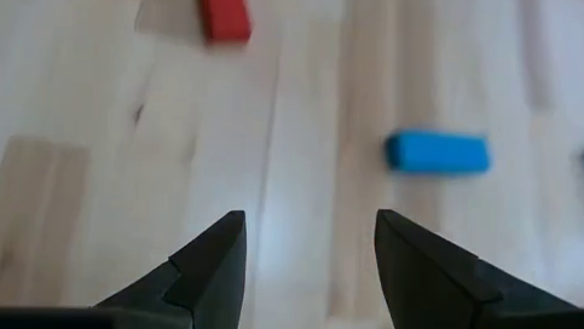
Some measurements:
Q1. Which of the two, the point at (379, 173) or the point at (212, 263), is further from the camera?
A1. the point at (379, 173)

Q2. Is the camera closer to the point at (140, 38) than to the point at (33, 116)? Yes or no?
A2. no

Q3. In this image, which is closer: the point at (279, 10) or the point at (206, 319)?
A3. the point at (206, 319)

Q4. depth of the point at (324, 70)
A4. 26.5 cm

